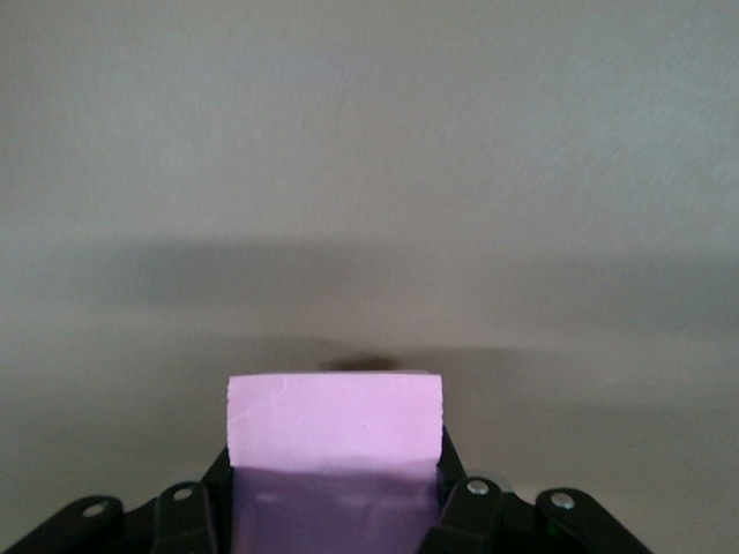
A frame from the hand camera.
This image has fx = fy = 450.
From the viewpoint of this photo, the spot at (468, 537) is nine centimetres away.
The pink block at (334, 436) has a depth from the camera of thirteen centimetres.
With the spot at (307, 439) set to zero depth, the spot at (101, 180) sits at eight centimetres.
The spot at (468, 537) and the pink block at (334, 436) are five centimetres apart.
